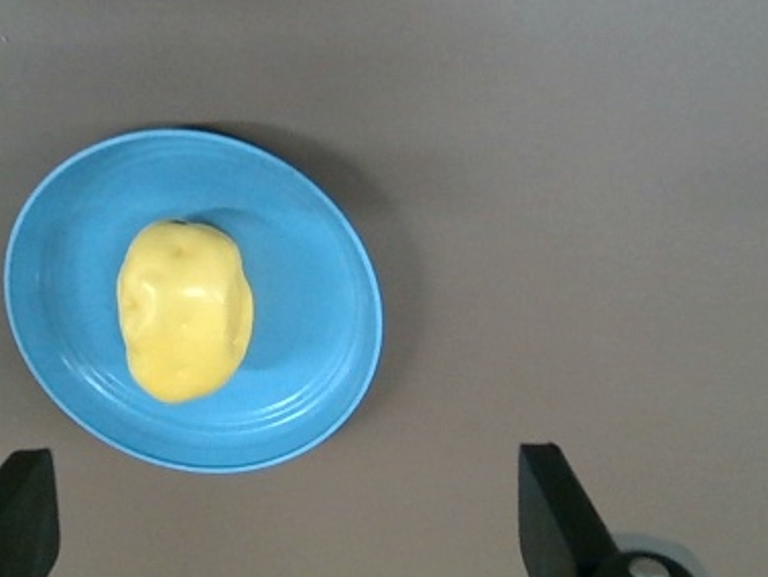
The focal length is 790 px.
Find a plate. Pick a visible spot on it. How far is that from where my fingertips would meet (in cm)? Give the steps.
Where the fingertips would meet: pixel (288, 462), depth: about 16.4 cm
Plate: pixel (305, 374), depth: about 43.2 cm
Forward = object depth - fingertip depth = 43.2 - 16.4 = 26.8 cm
Right of the fingertips: about -0.8 cm
Down from the fingertips: about 4.9 cm
Distance = sqrt(forward^2 + right^2 + down^2) = sqrt(26.8^2 + (-0.8)^2 + 4.9^2) = 27.3 cm
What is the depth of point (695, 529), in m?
0.448
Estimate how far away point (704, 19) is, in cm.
35.5
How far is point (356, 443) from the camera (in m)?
0.455
